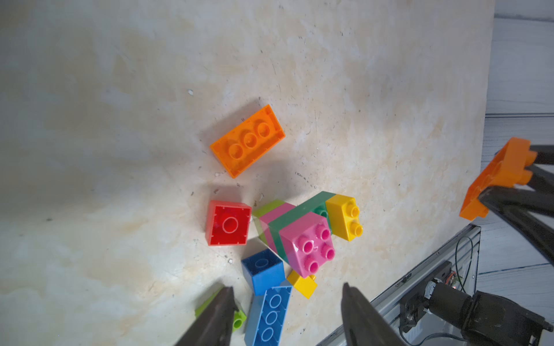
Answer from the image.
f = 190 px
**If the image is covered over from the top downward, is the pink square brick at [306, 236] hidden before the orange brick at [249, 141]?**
No

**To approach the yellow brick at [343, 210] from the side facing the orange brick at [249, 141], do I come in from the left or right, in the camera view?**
Left

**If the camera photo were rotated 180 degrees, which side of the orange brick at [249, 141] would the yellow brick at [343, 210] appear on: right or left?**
Left

